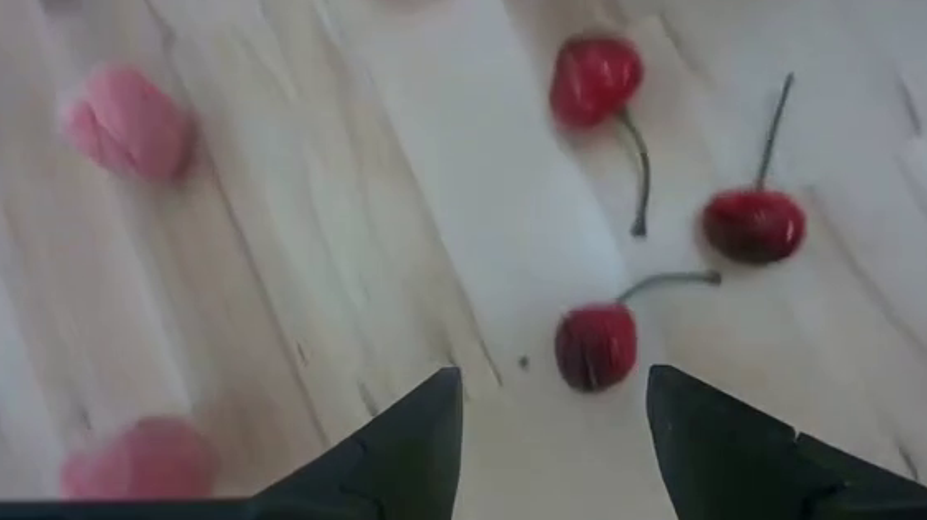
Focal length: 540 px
Q: Scanning the photo from top to bottom, do you reach the red cherry at [596, 326] before the dark red berry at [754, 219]?
A. yes
B. no
A: B
Q: Would it be false to say the red cherry at [596, 326] is to the left of the dark red berry from the camera's view?
A. yes
B. no
A: B
Q: If someone viewed this photo upside down, would the dark red berry look lower than the red cherry at [596, 326] to them?
A. no
B. yes
A: B
Q: Which side edge, right or left, could the dark red berry reach with the shorter sideways trip?
A. right
B. left
A: A
